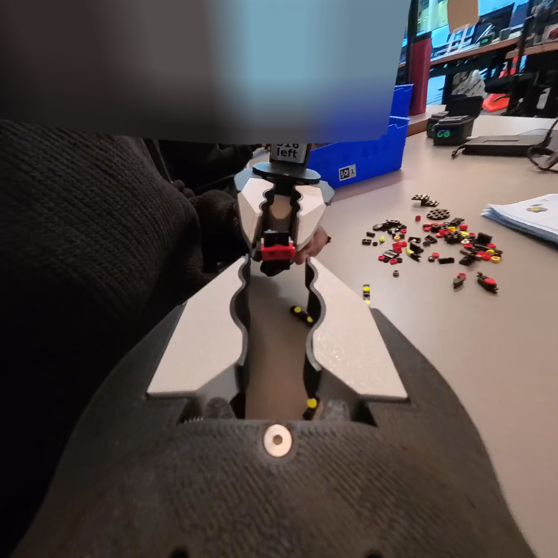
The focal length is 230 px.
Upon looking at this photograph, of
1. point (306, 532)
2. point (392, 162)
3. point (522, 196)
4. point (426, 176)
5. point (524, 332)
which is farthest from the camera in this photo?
point (392, 162)

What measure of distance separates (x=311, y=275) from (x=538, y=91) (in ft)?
9.339

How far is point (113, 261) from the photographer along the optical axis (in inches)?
5.90

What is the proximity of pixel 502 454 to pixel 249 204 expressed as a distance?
24.0 centimetres

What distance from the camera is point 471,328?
0.223m

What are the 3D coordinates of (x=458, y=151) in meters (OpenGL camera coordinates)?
(0.428, 0.304, -0.558)

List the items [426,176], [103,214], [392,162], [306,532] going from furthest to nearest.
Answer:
[392,162] > [426,176] > [103,214] > [306,532]

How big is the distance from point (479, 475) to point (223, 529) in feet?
0.169

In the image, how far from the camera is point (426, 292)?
10.63 inches

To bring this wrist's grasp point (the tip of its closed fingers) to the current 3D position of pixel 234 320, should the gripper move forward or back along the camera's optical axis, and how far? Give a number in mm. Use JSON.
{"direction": "back", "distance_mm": 67}

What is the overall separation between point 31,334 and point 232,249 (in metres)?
0.263

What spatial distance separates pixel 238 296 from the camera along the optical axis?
3.93 inches

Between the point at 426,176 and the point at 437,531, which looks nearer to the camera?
the point at 437,531

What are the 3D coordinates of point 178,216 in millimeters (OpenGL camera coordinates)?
(-101, 62, -236)

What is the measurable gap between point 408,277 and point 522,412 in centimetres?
16.1

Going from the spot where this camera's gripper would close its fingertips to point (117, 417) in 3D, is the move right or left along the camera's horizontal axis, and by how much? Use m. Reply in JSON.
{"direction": "left", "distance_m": 0.039}

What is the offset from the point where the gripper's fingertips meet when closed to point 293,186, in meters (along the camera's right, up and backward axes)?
(0.015, 0.080, -0.086)

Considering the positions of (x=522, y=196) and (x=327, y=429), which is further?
(x=522, y=196)

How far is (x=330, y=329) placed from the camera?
0.083m

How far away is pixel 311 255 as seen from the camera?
0.265m

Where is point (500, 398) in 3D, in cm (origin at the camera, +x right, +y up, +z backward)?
(16.7, -9.0, -17.6)

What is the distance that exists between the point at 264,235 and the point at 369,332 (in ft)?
0.295

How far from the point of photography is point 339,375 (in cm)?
6.7

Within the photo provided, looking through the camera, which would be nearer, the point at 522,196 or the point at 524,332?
the point at 524,332

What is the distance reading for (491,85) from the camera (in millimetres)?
2145

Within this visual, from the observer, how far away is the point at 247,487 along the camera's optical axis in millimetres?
43

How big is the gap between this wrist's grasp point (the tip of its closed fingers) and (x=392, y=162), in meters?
0.555
